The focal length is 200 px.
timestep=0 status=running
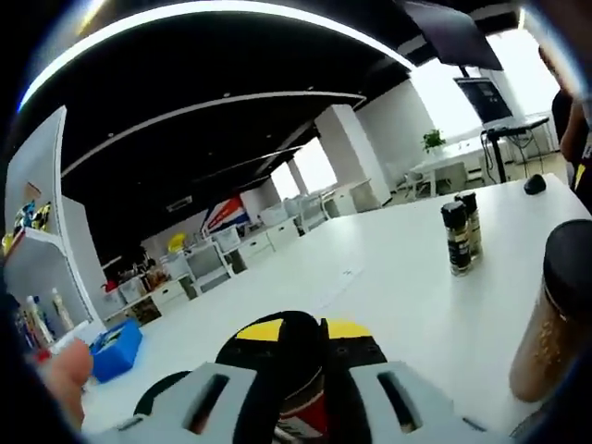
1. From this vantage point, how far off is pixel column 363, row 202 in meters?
4.01
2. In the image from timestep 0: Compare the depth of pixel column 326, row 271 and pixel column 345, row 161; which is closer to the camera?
pixel column 326, row 271
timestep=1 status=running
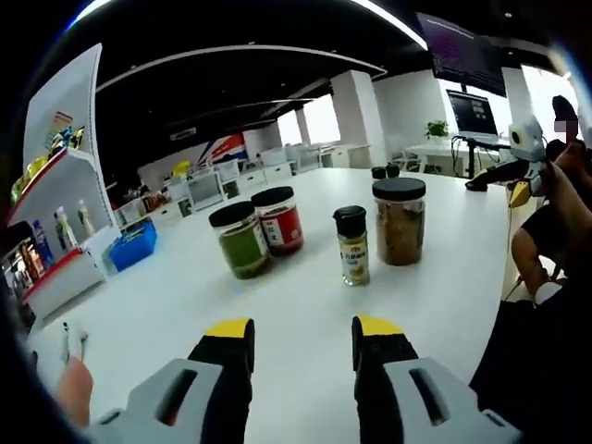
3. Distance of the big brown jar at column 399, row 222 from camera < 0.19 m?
No.
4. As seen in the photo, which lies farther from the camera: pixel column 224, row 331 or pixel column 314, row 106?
pixel column 314, row 106
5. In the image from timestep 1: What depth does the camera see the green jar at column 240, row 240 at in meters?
0.31
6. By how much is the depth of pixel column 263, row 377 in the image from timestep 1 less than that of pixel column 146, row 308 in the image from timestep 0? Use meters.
1.70
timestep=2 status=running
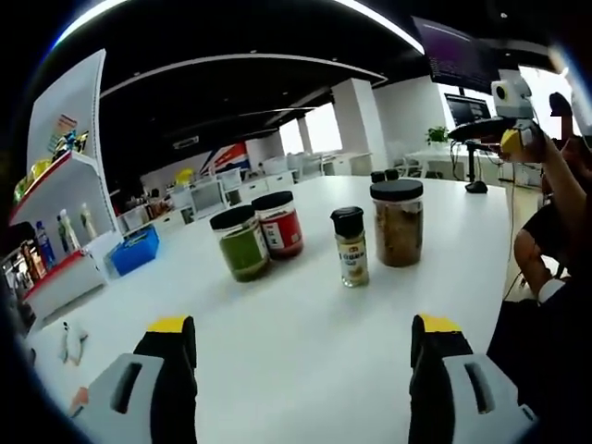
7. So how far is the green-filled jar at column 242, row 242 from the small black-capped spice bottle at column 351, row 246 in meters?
0.18
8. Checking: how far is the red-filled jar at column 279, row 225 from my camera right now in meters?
0.36
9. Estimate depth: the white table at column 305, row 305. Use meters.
0.25
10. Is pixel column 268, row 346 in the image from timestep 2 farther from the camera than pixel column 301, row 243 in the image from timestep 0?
No.
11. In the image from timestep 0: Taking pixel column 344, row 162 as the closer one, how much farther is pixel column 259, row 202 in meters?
1.97
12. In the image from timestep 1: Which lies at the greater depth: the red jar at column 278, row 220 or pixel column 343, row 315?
red jar at column 278, row 220
